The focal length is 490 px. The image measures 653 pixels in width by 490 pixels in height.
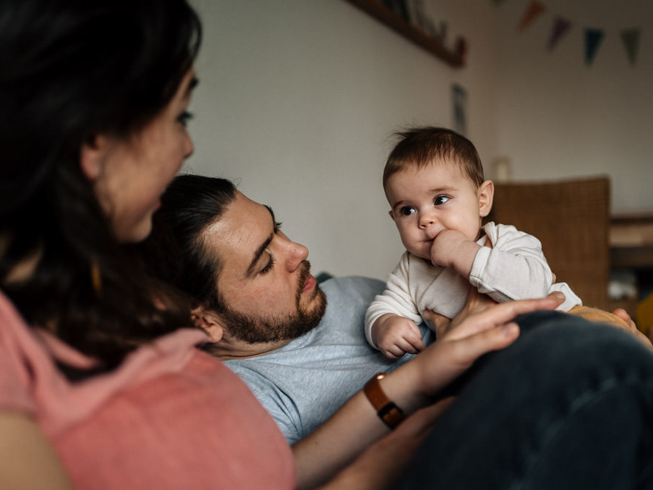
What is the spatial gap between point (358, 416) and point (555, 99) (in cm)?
423

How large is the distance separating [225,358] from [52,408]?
70cm

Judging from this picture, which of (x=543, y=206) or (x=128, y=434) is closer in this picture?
(x=128, y=434)

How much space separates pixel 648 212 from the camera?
2.75 m

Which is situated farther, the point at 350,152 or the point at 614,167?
the point at 614,167

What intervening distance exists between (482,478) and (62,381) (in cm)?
45

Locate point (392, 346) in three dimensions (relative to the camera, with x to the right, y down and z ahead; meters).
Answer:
(0.14, 0.21, 1.01)

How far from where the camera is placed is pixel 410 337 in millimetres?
1000

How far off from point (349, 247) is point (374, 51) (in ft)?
3.10

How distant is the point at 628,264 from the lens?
3071 millimetres

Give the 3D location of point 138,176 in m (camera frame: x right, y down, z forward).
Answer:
(-0.23, -0.08, 0.62)

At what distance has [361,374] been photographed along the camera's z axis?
1.07 meters

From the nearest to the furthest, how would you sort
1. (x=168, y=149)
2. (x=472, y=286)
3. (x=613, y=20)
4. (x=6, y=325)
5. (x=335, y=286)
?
1. (x=6, y=325)
2. (x=168, y=149)
3. (x=472, y=286)
4. (x=335, y=286)
5. (x=613, y=20)

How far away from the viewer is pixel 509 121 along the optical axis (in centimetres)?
440

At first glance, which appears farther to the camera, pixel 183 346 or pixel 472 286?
pixel 472 286

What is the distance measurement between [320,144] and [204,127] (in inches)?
24.0

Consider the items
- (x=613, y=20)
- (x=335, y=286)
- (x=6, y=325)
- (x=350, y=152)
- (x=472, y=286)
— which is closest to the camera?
(x=6, y=325)

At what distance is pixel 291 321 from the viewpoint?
114 cm

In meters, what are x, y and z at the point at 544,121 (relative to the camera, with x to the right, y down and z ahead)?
(1.94, -1.10, 4.30)

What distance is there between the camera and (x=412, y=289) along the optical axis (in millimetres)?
1149

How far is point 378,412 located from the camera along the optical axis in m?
0.82

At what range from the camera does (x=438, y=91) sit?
119 inches

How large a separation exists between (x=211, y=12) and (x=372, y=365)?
1060 mm
